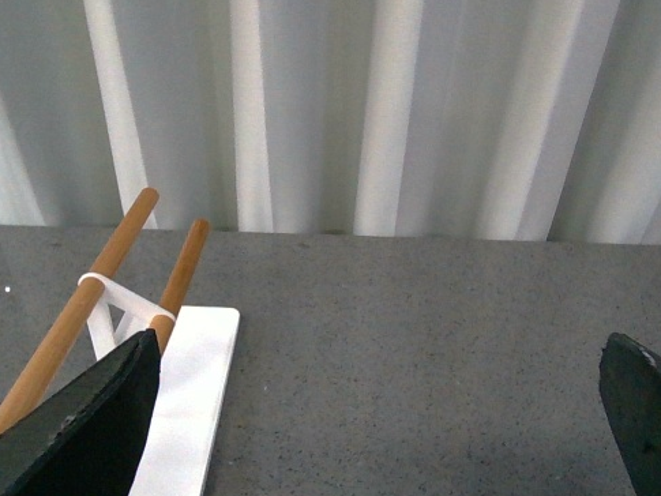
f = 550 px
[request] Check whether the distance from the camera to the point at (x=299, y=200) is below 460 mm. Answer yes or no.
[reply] no
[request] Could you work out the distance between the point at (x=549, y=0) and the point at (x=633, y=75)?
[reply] 134 mm or so.
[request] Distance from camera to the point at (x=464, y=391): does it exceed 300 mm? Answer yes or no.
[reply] yes
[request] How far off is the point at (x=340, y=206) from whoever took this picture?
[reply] Depth: 680 mm.
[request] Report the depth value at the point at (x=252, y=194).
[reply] Roughly 646 mm.
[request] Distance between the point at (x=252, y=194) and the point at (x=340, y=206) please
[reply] Approximately 110 mm.
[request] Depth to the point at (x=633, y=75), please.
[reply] Looks like 581 mm.
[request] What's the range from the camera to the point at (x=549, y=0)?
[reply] That's 531 mm.
